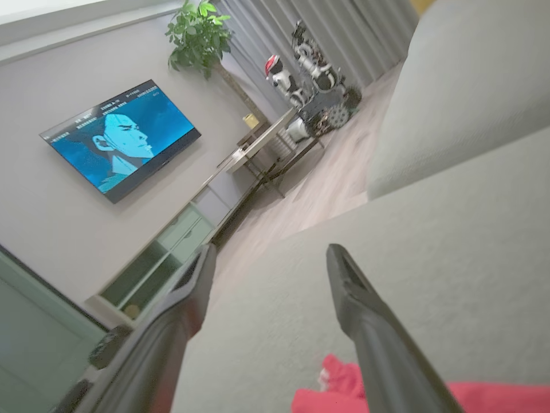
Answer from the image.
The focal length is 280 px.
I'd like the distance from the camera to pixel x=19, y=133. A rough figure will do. 2.0 meters
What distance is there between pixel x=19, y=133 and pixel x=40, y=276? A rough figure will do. 1.0 meters
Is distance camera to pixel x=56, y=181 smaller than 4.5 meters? yes
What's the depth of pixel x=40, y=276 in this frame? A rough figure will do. 1.8 meters
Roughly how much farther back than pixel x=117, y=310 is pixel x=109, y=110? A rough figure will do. 0.5 meters
